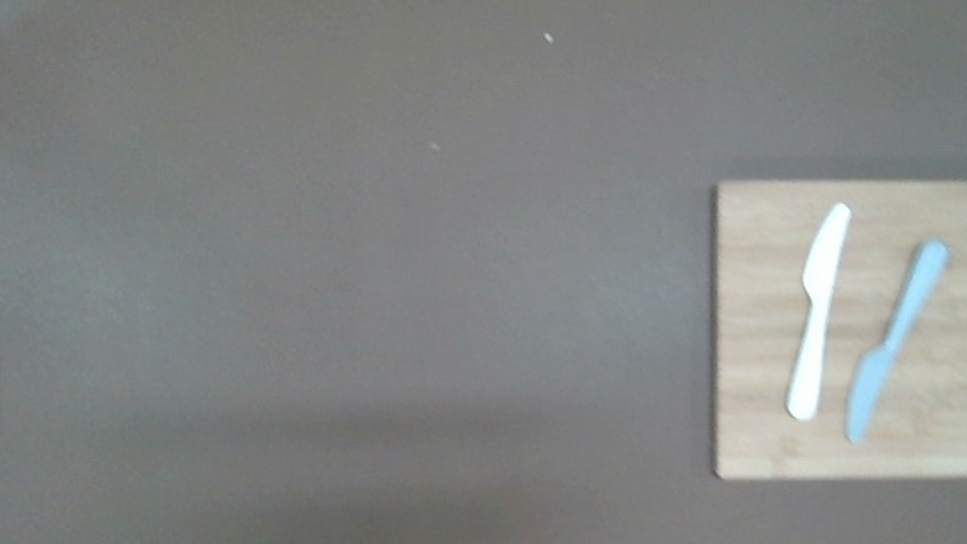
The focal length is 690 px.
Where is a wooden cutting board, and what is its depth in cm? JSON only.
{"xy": [951, 419], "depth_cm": 55.7}
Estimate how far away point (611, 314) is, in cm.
55.6
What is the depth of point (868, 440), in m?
0.557
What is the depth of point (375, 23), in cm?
54.5
